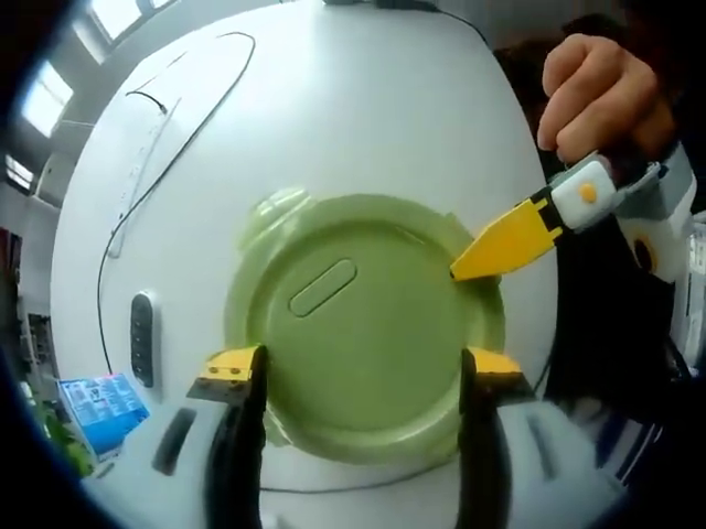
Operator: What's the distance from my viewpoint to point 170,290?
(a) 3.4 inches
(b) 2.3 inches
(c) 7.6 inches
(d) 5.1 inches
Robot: c
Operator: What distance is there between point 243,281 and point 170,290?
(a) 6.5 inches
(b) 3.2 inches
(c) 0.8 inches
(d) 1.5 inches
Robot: a
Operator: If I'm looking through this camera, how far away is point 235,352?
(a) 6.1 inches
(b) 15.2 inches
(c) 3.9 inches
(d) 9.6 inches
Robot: c
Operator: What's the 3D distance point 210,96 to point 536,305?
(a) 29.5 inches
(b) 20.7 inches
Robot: b
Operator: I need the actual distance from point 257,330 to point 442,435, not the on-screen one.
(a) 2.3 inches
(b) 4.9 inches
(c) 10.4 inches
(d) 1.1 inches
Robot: b
